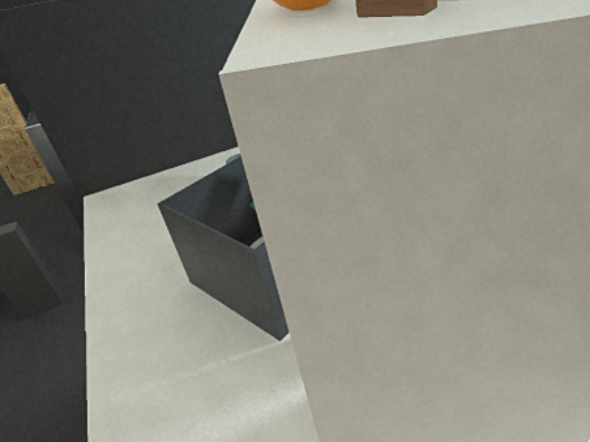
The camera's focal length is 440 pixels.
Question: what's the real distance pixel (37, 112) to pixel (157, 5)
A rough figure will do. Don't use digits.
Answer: forty-seven centimetres

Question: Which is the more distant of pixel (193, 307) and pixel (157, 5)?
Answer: pixel (157, 5)

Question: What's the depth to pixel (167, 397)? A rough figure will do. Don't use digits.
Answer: seventy-nine centimetres

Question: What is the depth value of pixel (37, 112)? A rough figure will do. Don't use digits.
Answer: one hundred thirty-three centimetres

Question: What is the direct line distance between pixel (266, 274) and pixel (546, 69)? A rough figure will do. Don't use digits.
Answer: fifty-eight centimetres

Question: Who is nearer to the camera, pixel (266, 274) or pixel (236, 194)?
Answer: pixel (266, 274)

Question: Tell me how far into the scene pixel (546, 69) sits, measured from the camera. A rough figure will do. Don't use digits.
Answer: twenty-three centimetres

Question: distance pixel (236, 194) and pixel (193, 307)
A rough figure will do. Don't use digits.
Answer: twenty-seven centimetres

